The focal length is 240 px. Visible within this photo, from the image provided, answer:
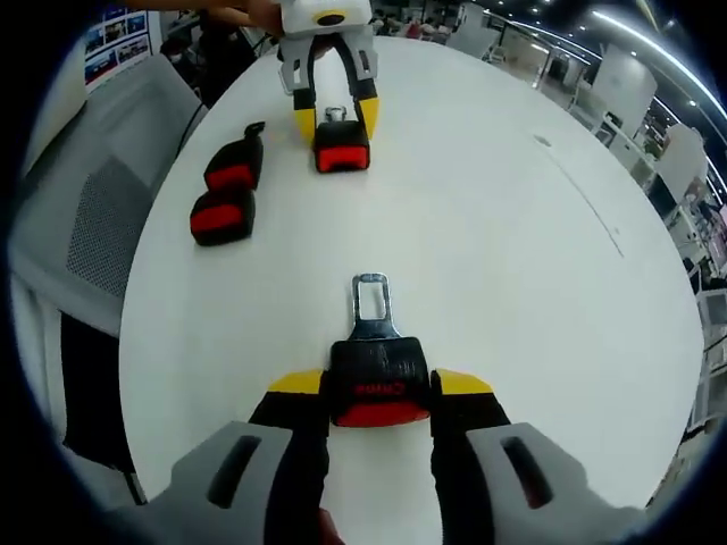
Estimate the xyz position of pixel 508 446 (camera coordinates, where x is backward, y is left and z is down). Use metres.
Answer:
(-0.049, -0.042, 0.053)

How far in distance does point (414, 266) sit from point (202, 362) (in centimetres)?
16.3

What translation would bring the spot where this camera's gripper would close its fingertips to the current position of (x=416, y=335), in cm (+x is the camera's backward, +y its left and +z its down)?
(-2.1, -2.5, -2.1)

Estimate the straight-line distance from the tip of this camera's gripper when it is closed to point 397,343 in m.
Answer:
0.025

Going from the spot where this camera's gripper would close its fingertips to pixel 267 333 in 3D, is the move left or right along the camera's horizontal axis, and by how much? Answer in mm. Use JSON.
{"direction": "left", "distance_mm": 68}

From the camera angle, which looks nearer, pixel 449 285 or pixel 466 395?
pixel 466 395

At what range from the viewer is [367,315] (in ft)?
0.485

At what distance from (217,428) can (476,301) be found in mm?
196

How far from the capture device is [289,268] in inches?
6.39

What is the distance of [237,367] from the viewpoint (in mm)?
124

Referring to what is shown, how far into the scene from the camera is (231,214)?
0.150 meters

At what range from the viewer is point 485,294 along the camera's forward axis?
6.50 inches

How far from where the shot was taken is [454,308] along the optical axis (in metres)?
0.158

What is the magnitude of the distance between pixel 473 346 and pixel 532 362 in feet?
0.180

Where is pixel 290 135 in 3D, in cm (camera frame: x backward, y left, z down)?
(-25.4, 9.9, -16.8)

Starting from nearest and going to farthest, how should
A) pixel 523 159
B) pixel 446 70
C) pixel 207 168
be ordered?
pixel 207 168, pixel 523 159, pixel 446 70

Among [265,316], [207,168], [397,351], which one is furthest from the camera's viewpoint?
[207,168]

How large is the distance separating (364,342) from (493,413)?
0.078 metres

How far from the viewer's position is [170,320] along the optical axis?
0.429ft

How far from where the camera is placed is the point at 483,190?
0.230 meters

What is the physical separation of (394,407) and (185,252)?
195mm

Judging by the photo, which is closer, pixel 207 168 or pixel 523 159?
pixel 207 168

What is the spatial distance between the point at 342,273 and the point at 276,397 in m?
0.100

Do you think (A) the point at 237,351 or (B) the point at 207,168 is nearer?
(A) the point at 237,351

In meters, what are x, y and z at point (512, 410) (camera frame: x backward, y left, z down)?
(-0.122, -0.097, 0.095)

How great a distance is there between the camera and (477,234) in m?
0.195

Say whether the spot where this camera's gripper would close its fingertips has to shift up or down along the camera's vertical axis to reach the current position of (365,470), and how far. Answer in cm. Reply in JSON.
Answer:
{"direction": "down", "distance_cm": 5.1}
